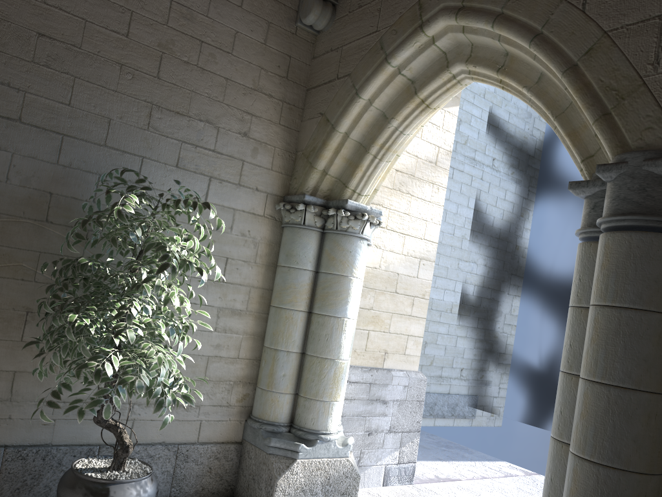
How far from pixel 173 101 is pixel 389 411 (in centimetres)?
238

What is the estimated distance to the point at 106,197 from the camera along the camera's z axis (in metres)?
2.65

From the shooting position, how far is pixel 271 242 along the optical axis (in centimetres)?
329

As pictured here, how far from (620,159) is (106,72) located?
2.25 m

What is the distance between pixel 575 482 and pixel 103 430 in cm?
213

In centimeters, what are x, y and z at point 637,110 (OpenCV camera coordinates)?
(96, -51, 179)

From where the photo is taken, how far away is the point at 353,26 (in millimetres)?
3105

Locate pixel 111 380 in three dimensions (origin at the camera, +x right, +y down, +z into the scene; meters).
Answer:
(-0.84, 0.40, 2.20)

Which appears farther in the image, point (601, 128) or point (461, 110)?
point (461, 110)

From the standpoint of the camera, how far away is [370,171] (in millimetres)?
3130

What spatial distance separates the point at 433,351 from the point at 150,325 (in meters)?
5.05

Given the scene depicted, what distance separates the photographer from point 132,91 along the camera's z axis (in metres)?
2.78

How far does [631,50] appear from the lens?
6.02 ft

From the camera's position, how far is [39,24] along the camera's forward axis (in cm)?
252

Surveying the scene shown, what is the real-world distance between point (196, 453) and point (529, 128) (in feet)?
10.8

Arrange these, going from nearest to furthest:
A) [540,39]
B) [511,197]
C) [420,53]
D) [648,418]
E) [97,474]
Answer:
[648,418], [540,39], [97,474], [420,53], [511,197]

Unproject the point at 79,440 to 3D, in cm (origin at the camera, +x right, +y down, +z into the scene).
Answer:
(-120, 78, 272)

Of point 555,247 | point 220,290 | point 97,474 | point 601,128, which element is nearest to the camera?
point 601,128

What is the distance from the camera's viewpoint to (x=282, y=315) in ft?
10.4

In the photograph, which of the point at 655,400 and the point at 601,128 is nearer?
the point at 655,400

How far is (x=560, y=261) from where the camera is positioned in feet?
13.0

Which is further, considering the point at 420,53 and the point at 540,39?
the point at 420,53

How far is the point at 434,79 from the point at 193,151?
1.27 meters
